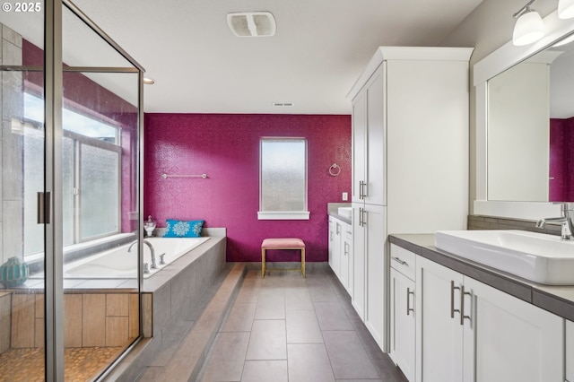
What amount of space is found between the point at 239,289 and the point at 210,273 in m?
0.42

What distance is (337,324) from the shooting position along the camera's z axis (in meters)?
2.57

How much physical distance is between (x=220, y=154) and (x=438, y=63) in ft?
10.6

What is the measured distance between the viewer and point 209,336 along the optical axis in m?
2.12

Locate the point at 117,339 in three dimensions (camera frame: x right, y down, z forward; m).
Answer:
(-1.13, 0.99, 1.84)

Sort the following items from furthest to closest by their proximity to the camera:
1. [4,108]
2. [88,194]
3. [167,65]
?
[167,65] > [88,194] > [4,108]

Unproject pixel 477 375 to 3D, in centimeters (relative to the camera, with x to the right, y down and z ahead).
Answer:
(75, 72, 108)

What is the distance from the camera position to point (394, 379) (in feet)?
5.91

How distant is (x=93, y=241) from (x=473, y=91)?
2.90 m

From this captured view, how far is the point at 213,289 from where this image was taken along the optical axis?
321 cm

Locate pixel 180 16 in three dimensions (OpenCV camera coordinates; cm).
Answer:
(-76, -125, 197)

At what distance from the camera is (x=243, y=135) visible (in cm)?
432

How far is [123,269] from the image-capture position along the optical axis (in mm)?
2049

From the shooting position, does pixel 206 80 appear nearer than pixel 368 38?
No

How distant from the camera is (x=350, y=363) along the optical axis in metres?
1.98

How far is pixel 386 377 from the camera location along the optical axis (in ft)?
5.99

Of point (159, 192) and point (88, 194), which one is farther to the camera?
point (159, 192)

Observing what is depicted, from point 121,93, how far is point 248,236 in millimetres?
2645

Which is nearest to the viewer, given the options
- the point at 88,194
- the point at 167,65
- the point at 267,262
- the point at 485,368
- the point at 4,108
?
the point at 485,368

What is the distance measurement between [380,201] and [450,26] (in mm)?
1447

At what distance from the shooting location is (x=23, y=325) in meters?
1.44

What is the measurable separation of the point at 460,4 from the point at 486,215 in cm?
141

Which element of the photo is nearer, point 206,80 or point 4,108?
point 4,108
